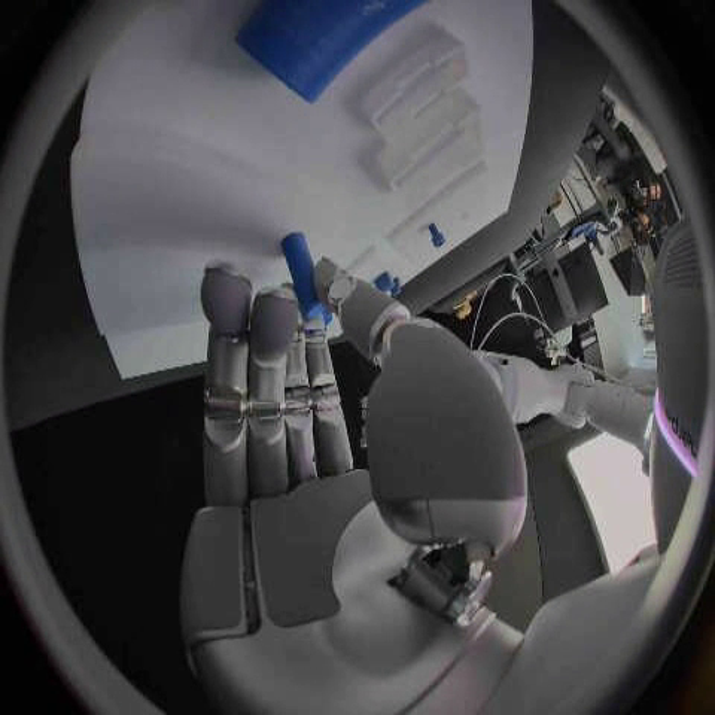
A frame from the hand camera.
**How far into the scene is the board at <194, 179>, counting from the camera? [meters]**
0.063

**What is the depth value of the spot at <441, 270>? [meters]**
0.381

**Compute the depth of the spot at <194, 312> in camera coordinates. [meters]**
0.139

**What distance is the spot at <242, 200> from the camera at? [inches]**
3.4

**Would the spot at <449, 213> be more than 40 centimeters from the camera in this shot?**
no

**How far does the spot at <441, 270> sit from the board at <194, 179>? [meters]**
0.419

